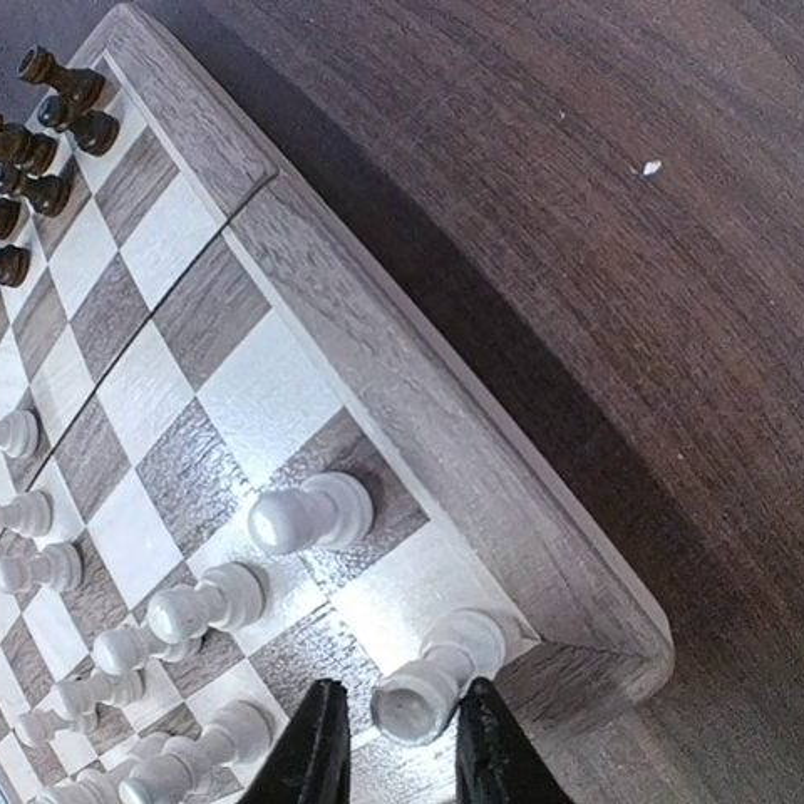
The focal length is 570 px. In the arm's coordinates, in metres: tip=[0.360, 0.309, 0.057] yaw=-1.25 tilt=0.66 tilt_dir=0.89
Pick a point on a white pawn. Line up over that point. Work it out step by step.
White pawn: at (325, 511)
Going straight down, the gripper lands at: (401, 702)
Gap right in the image: about -0.016 m
Gap up in the image: about 0.034 m
Image right, in the arm's axes = (cos(yaw), sin(yaw)) = (cos(-1.25), sin(-1.25)) = (0.315, -0.949)
Image up, in the arm's axes = (-sin(yaw), cos(yaw)) = (0.949, 0.315)
Move = gap right * image right + gap up * image up = -0.016 * (0.315, -0.949) + 0.034 * (0.949, 0.315) = (0.027, 0.026) m
New position = tip + move = (0.360, 0.309) + (0.027, 0.026) = (0.387, 0.335) m
Distance to move = sqrt(0.027^2 + 0.026^2) = 0.037 m
Lined up already (within 0.02 m)? 0.037 >= 0.02, so no
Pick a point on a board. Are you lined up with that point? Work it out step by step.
Board: at (210, 350)
Going straight down, the gripper lands at: (401, 702)
Gap right in the image: about -0.055 m
Gap up in the image: about 0.071 m
Image right, in the arm's axes = (cos(yaw), sin(yaw)) = (cos(-1.25), sin(-1.25)) = (0.315, -0.949)
Image up, in the arm's axes = (-sin(yaw), cos(yaw)) = (0.949, 0.315)
Move = gap right * image right + gap up * image up = -0.055 * (0.315, -0.949) + 0.071 * (0.949, 0.315) = (0.050, 0.075) m
New position = tip + move = (0.360, 0.309) + (0.050, 0.075) = (0.410, 0.384) m
Distance to move = sqrt(0.050^2 + 0.075^2) = 0.090 m
Lined up (within 0.02 m)? 0.090 >= 0.02, so no
